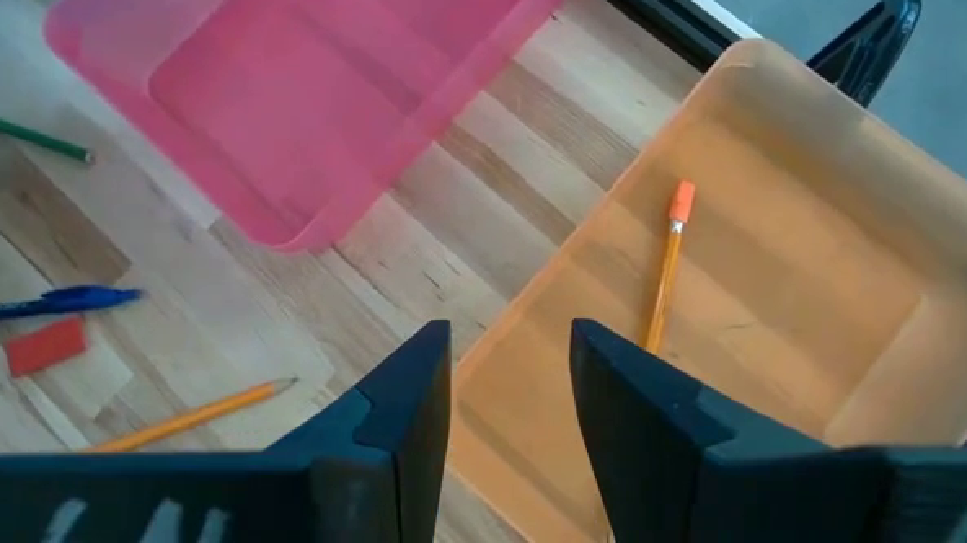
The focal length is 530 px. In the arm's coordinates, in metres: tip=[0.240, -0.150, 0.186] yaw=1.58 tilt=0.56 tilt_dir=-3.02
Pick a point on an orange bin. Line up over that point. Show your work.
Orange bin: at (824, 322)
Where the gripper would land: (509, 351)
Offset right in the image ~ 0.179 m
Offset up in the image ~ 0.016 m
Image right, in the arm's axes = (cos(yaw), sin(yaw)) = (cos(1.58), sin(1.58)) = (-0.009, 1.000)
Image up, in the arm's axes = (-sin(yaw), cos(yaw)) = (-1.000, -0.009)
Move = offset right * image right + offset up * image up = 0.179 * (-0.009, 1.000) + 0.016 * (-1.000, -0.009) = (-0.018, 0.179) m
New position = tip + move = (0.240, -0.150) + (-0.018, 0.179) = (0.222, 0.029) m
Length of the move = sqrt((-0.018)**2 + 0.179**2) = 0.180 m
Lined up before moving (within 0.02 m)? 0.180 >= 0.02, so no
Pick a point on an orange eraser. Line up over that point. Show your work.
Orange eraser: at (49, 346)
Where the gripper would land: (509, 351)
Offset right in the image ~ -0.269 m
Offset up in the image ~ 0.001 m
Image right, in the arm's axes = (cos(yaw), sin(yaw)) = (cos(1.58), sin(1.58)) = (-0.009, 1.000)
Image up, in the arm's axes = (-sin(yaw), cos(yaw)) = (-1.000, -0.009)
Move = offset right * image right + offset up * image up = -0.269 * (-0.009, 1.000) + 0.001 * (-1.000, -0.009) = (0.001, -0.269) m
New position = tip + move = (0.240, -0.150) + (0.001, -0.269) = (0.241, -0.419) m
Length of the move = sqrt(0.001**2 + (-0.269)**2) = 0.269 m
Lined up before moving (within 0.02 m)? 0.269 >= 0.02, so no
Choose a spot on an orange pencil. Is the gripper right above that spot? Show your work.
Orange pencil: at (201, 414)
Where the gripper would land: (509, 351)
Offset right in the image ~ -0.176 m
Offset up in the image ~ -0.037 m
Image right, in the arm's axes = (cos(yaw), sin(yaw)) = (cos(1.58), sin(1.58)) = (-0.009, 1.000)
Image up, in the arm's axes = (-sin(yaw), cos(yaw)) = (-1.000, -0.009)
Move = offset right * image right + offset up * image up = -0.176 * (-0.009, 1.000) + (-0.037) * (-1.000, -0.009) = (0.039, -0.176) m
New position = tip + move = (0.240, -0.150) + (0.039, -0.176) = (0.279, -0.326) m
Length of the move = sqrt(0.039**2 + (-0.176)**2) = 0.180 m
Lined up (within 0.02 m)? 0.180 >= 0.02, so no
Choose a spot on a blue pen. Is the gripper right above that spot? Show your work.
Blue pen: at (77, 299)
Where the gripper would land: (509, 351)
Offset right in the image ~ -0.256 m
Offset up in the image ~ 0.028 m
Image right, in the arm's axes = (cos(yaw), sin(yaw)) = (cos(1.58), sin(1.58)) = (-0.009, 1.000)
Image up, in the arm's axes = (-sin(yaw), cos(yaw)) = (-1.000, -0.009)
Move = offset right * image right + offset up * image up = -0.256 * (-0.009, 1.000) + 0.028 * (-1.000, -0.009) = (-0.026, -0.256) m
New position = tip + move = (0.240, -0.150) + (-0.026, -0.256) = (0.214, -0.406) m
Length of the move = sqrt((-0.026)**2 + (-0.256)**2) = 0.257 m
Lined up (within 0.02 m)? 0.257 >= 0.02, so no
